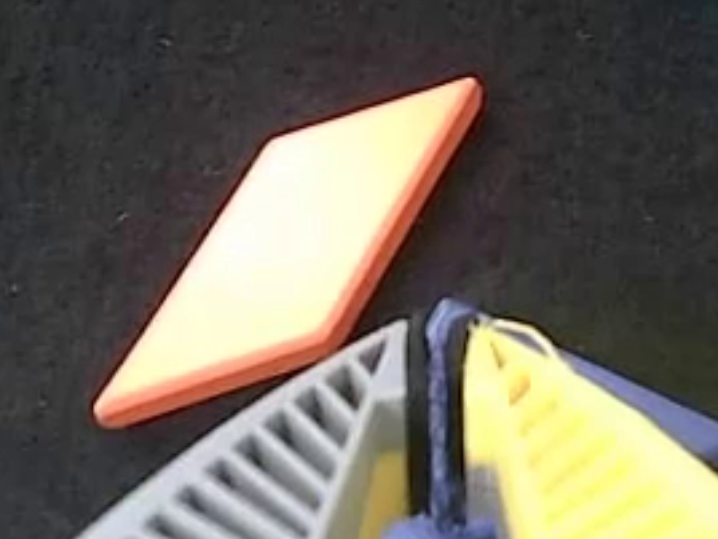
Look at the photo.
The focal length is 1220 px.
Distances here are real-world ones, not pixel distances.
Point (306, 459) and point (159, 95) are 4 inches apart.
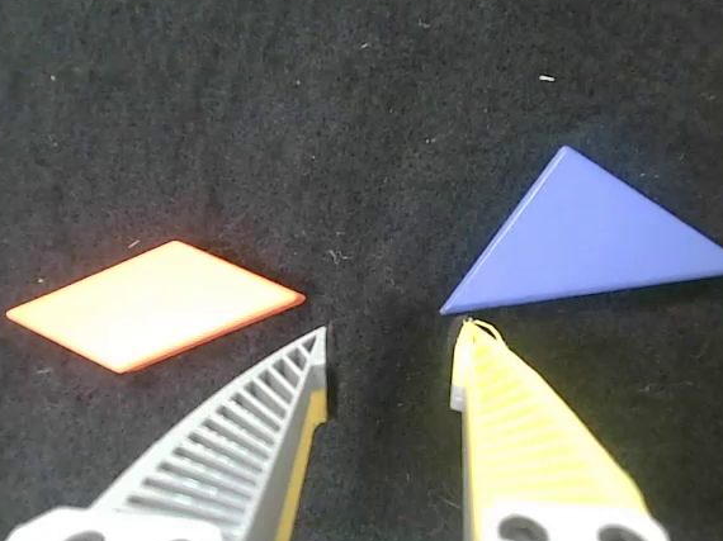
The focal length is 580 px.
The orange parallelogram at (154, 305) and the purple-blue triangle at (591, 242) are 4 inches apart.
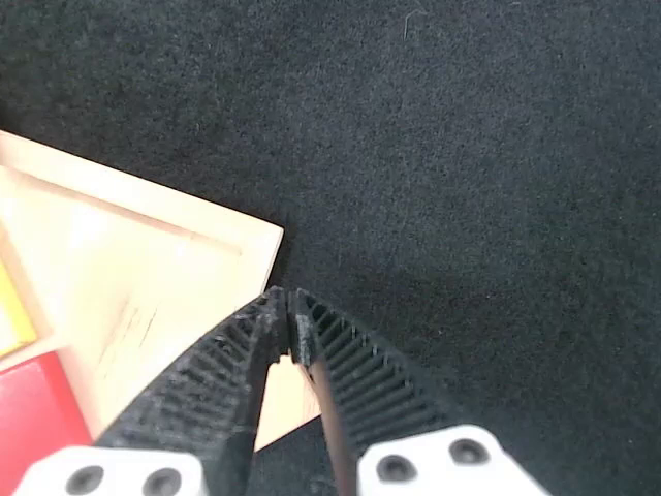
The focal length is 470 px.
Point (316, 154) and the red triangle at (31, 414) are 5 inches apart.
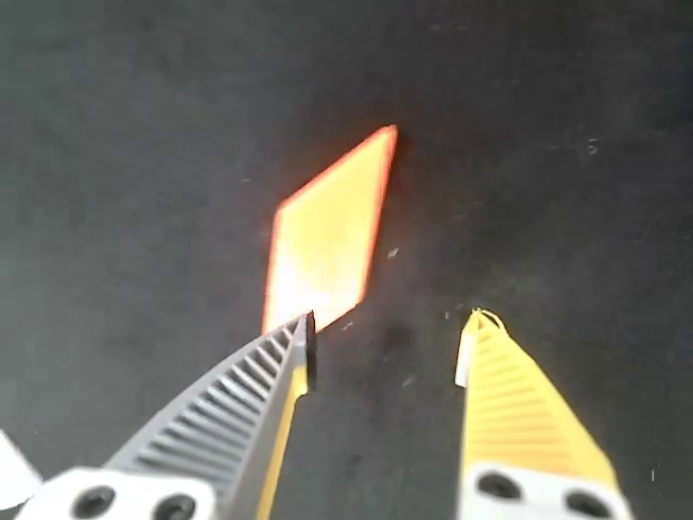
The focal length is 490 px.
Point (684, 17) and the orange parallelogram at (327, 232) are 4 inches apart.
